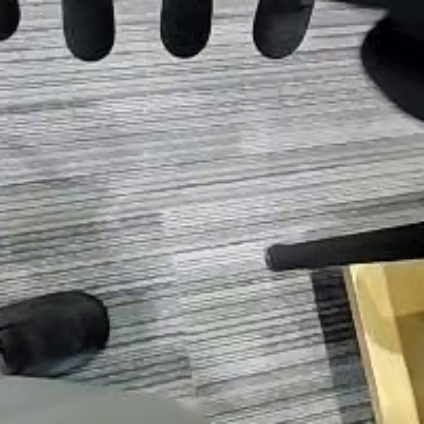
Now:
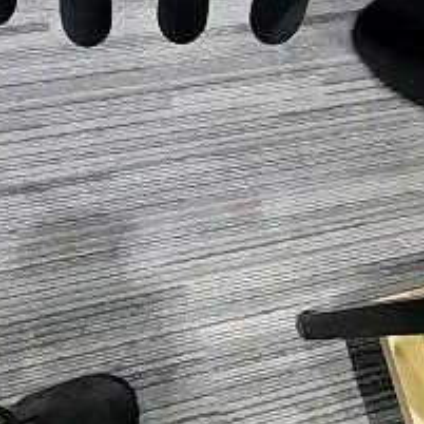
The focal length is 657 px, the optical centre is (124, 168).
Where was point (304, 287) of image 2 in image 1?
[275, 222]
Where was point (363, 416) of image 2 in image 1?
[321, 344]
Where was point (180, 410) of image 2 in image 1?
[148, 328]
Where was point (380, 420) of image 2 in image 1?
[337, 350]
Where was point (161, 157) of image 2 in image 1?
[145, 88]
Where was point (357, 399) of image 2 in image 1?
[317, 329]
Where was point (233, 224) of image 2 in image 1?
[211, 158]
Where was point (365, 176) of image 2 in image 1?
[343, 120]
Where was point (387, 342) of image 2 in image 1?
[349, 272]
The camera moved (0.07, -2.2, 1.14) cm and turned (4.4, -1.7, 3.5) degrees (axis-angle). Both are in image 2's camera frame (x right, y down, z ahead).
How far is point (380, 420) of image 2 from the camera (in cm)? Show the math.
Same point in image 1: (337, 350)
Lens distortion: small
Without the rotation = (337, 350) rotated by (-4.4, 1.7, -3.5) degrees = (377, 393)
Shift in y = 393 - 420 = -27 px
Pixels from centre = 393 - 168 = 225 px
Depth = (focal length * move down - pixels from centre * move ahead) / shift = (657 * (-2.2) - 225 * 1.14) / (-27) = (-1445.4 - 256.5) / (-27) = -1701.9 / (-27) = 63.0 cm
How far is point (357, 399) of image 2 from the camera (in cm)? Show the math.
Same point in image 1: (317, 329)
Lens distortion: small
Without the rotation = (317, 329) rotated by (-4.4, 1.7, -3.5) degrees = (354, 372)
Shift in y = 372 - 399 = -27 px
Pixels from centre = 372 - 168 = 204 px
Depth = (focal length * move down - pixels from centre * move ahead) / shift = (657 * (-2.2) - 204 * 1.14) / (-27) = (-1445.4 - 232.56) / (-27) = -1677.96 / (-27) = 62.1 cm
